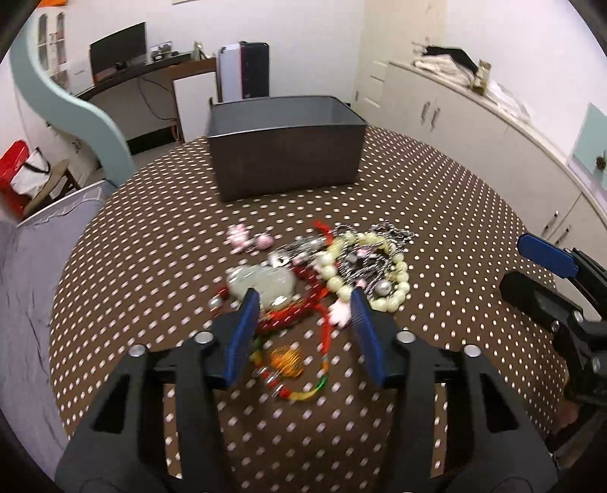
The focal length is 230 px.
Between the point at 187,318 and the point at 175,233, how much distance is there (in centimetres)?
8.0

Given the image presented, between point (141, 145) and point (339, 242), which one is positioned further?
point (141, 145)

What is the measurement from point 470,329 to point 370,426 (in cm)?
10.3

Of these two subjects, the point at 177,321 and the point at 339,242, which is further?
the point at 339,242

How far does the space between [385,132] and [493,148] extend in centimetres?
68.7

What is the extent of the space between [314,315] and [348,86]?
251.4 centimetres

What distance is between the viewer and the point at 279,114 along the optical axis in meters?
0.24

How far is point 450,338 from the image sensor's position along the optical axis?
0.13m

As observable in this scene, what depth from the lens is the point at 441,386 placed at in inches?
4.22

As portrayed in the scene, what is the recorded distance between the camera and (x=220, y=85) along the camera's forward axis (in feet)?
4.00

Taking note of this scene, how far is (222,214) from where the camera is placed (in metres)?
0.20

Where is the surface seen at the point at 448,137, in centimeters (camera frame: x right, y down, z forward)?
(63.8, -43.2, 83.6)

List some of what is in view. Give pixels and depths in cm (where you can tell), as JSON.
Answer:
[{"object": "open dark storage box", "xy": [285, 151], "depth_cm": 18.6}, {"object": "orange charm", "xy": [288, 359], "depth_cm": 11.6}, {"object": "red bead strand", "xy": [292, 315]}, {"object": "pale green stone pendant", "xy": [262, 282], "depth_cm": 14.4}]

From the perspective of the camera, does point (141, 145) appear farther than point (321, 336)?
Yes

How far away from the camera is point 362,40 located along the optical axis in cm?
163.2

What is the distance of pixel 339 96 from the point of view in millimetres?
2120

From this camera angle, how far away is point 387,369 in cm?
6.3

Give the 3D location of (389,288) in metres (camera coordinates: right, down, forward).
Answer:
(0.058, 0.037, 0.149)
